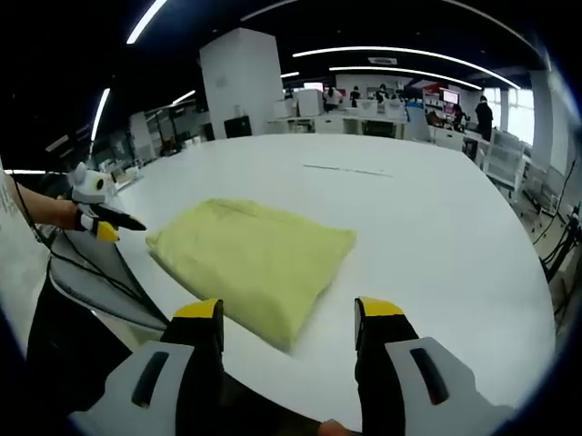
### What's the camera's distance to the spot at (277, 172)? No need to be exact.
That's 61 cm.

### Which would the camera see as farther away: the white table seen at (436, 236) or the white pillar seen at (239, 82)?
The more distant is the white pillar.

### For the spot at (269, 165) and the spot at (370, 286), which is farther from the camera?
The spot at (269, 165) is further.

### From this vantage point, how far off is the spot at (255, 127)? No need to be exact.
About 287 cm from the camera.

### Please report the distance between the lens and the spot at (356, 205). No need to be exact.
About 39 cm.

